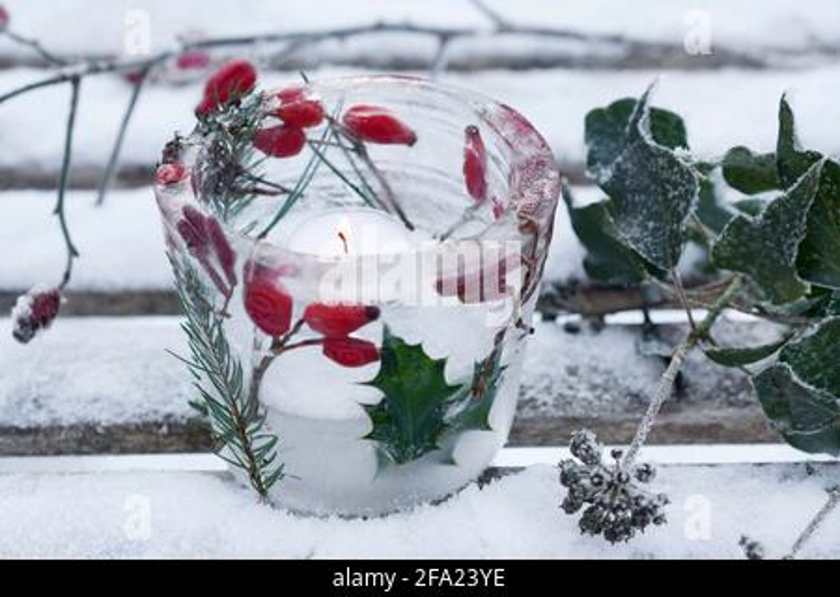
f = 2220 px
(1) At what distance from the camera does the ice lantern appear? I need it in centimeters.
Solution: 66.9
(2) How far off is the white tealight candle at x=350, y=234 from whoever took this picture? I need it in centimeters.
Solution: 73.5
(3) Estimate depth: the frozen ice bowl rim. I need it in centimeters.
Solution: 73.1
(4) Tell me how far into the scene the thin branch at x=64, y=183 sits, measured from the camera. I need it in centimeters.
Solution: 81.8
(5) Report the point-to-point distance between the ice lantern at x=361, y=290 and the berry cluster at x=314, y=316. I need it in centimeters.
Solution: 1.9
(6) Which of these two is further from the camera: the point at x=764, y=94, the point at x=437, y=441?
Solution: point at x=764, y=94
